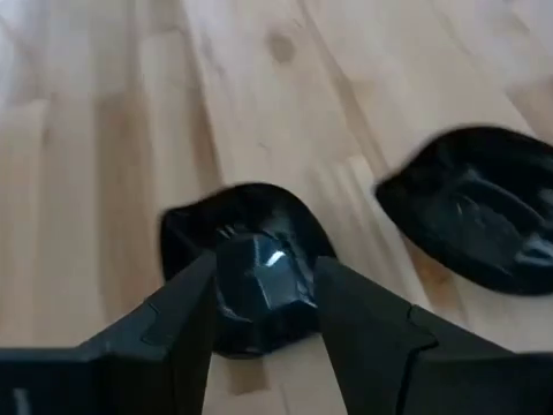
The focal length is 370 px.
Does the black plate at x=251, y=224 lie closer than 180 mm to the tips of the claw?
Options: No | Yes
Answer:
Yes
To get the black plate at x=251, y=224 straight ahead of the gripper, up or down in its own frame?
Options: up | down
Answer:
down
